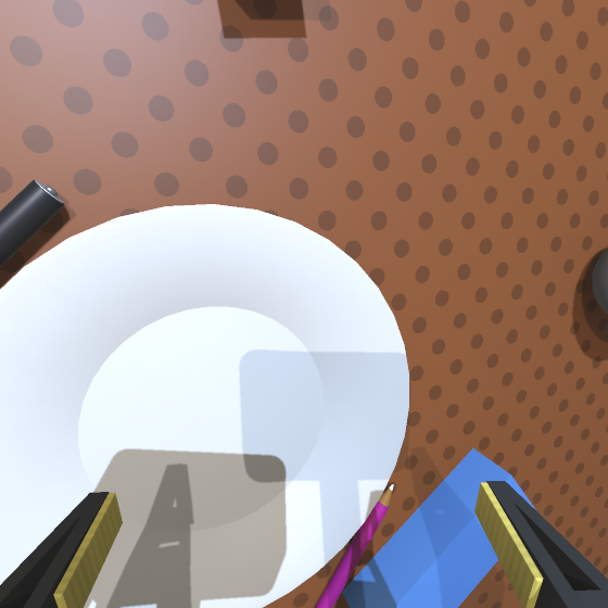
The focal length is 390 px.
Which is farther away in this picture, the block seen at column 434, row 546 or the plate seen at column 198, row 403? Reply in plain English.
Answer:
The block, by depth.
Who's farther from the camera here, the surface at column 604, row 470 or the surface at column 440, row 402? Reply in plain English.
Answer:
The surface at column 604, row 470 is further.
Is the camera more than 14 cm away from the pen seen at column 355, row 552? Return a boolean.
Answer:
true
The surface at column 281, row 508 — depth? Reply in plain English.
Answer:
Depth: 17.3 cm.
Is it more than 42 cm from the camera to the surface at column 569, row 85? Return a boolean.
Answer:
false
Of the surface at column 355, row 460 and the surface at column 227, row 28, which is a longer way from the camera? Reply in plain English.
Answer:
The surface at column 355, row 460 sits farther back.
